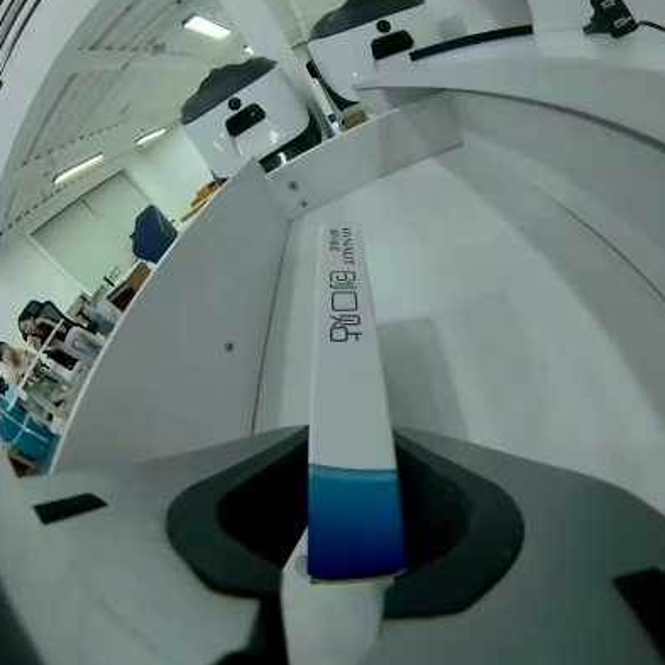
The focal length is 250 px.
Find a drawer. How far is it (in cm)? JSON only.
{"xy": [552, 344], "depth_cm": 11.8}
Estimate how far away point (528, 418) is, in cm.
10.3
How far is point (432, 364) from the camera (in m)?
0.146
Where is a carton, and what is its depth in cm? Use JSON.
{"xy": [340, 361], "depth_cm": 9.9}
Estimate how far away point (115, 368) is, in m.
0.097
